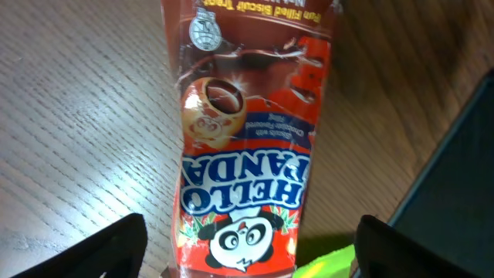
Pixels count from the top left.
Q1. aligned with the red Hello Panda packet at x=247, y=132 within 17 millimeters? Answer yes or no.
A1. no

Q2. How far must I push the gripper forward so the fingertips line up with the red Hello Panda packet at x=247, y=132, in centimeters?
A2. 1.9

